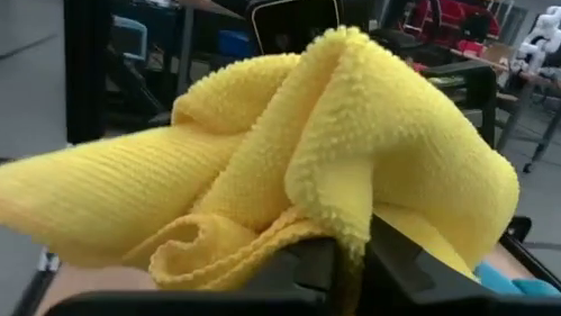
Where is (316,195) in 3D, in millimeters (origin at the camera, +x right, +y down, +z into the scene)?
(8, 8, 80)

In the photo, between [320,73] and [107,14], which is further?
[107,14]

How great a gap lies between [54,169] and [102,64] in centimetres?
39.0

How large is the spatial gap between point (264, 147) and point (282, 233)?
2.1cm

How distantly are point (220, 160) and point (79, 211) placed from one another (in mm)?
35

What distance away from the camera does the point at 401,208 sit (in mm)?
94

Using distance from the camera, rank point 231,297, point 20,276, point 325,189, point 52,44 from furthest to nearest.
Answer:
point 52,44 > point 20,276 > point 325,189 > point 231,297

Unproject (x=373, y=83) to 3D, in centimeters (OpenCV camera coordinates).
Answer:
(2.1, -1.6, 7.9)

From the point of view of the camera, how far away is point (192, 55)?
8.117 feet

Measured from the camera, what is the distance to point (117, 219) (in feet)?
0.297

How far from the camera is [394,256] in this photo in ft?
0.228

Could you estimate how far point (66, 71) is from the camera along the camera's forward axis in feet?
1.414

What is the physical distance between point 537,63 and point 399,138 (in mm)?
3924

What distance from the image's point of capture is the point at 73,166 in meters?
0.091

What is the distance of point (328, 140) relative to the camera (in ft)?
0.264

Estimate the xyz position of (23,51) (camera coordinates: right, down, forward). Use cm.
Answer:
(-238.8, -99.4, 350.5)

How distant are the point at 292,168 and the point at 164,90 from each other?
2666mm

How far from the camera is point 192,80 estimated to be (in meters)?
2.651

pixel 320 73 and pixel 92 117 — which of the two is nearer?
pixel 320 73

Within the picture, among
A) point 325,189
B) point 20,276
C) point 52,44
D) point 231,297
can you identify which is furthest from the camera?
point 52,44

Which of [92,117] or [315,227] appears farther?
[92,117]

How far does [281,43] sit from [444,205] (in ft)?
0.462

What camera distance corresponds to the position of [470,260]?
0.099 m
